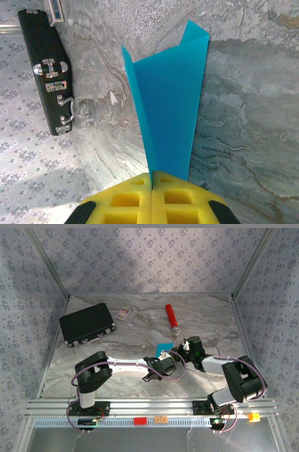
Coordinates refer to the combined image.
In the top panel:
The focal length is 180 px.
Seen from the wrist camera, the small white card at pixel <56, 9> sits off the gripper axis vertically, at 10 centimetres up.
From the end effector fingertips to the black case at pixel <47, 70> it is 35 centimetres.
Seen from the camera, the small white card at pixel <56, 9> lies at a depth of 33 centimetres.
